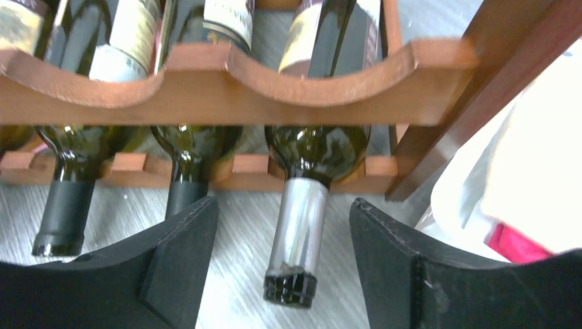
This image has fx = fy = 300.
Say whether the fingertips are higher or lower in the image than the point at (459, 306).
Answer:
higher
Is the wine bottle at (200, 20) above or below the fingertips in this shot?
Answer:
above
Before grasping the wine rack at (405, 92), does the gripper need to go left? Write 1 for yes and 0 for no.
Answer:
0
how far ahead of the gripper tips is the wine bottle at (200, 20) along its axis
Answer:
14.2 centimeters
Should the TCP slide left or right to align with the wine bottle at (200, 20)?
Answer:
left
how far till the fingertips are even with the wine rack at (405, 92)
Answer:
1.7 centimeters
